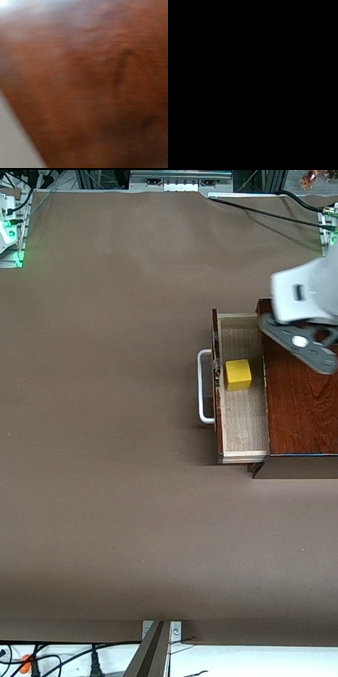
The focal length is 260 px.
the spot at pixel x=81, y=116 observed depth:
0.316 meters
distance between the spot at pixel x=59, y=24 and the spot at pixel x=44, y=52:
0.036 meters
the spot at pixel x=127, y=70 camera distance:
0.296 meters
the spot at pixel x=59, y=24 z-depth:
0.289 meters
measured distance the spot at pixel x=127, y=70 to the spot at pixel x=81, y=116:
0.080 meters
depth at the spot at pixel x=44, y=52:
0.298 meters
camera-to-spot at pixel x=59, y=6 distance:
0.284 meters
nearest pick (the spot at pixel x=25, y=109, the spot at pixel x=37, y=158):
the spot at pixel x=25, y=109
